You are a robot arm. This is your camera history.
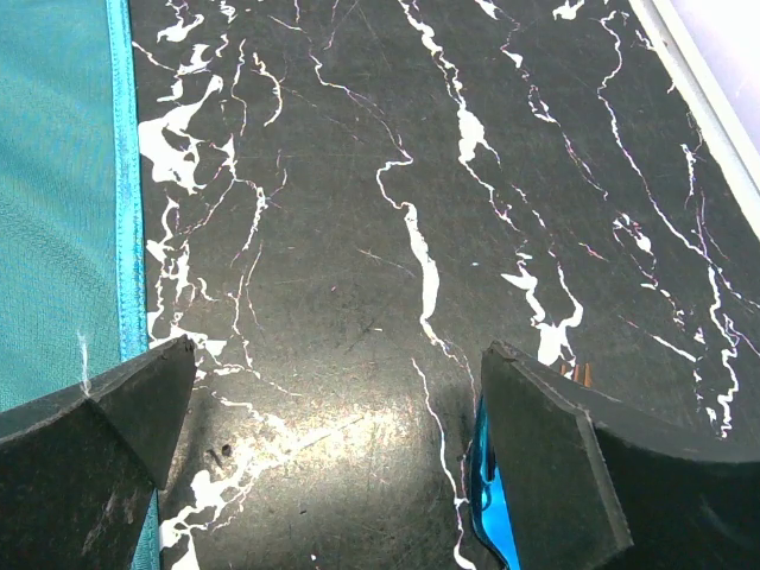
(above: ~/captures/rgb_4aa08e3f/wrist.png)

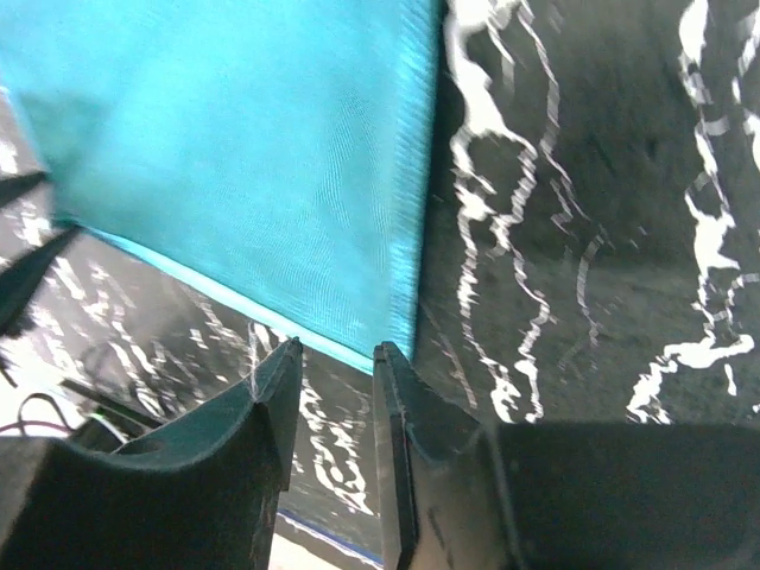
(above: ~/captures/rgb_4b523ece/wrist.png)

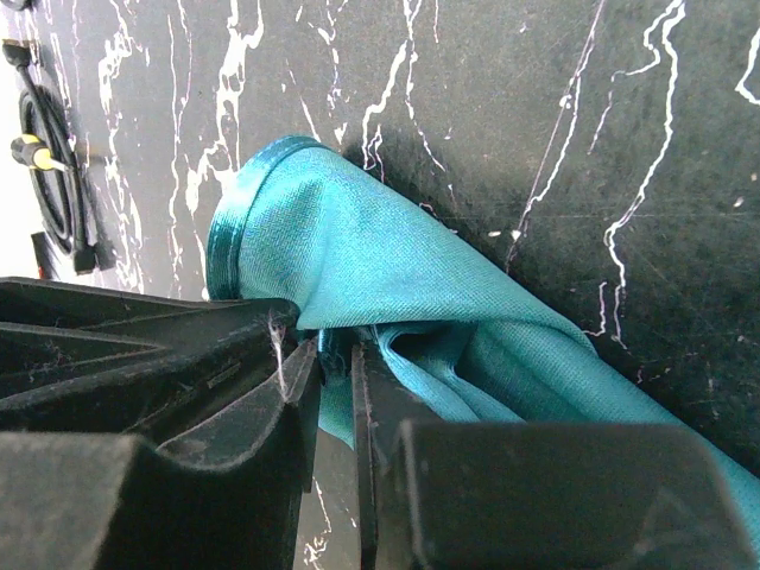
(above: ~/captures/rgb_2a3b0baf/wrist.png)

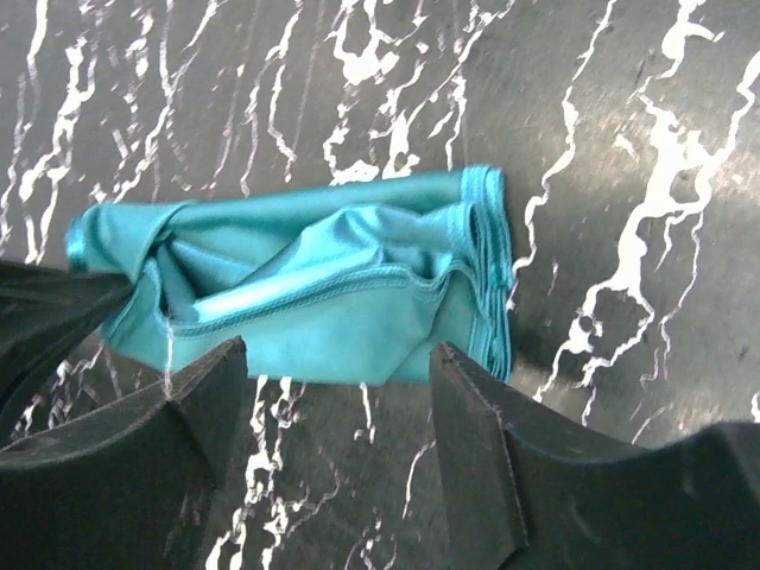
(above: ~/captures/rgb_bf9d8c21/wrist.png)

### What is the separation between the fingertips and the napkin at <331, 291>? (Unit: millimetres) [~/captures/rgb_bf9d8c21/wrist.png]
Close to 67 mm.

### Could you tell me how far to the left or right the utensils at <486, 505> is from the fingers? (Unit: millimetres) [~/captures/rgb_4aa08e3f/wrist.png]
Best guess: 47 mm right.

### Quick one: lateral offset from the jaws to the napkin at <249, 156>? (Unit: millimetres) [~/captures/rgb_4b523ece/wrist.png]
Probably 35 mm left.

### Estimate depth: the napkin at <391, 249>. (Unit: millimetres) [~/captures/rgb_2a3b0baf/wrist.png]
I'd estimate 119 mm.

